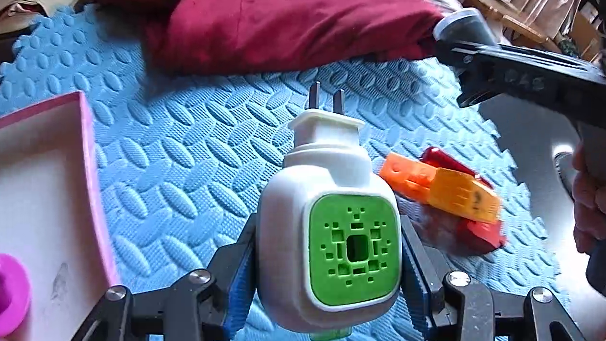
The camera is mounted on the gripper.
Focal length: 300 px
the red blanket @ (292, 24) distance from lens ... 25.7cm.
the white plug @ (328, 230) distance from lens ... 8.3cm.
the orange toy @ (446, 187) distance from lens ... 17.6cm.
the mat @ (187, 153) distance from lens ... 18.3cm.
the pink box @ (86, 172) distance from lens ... 11.8cm.
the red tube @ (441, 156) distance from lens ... 22.6cm.
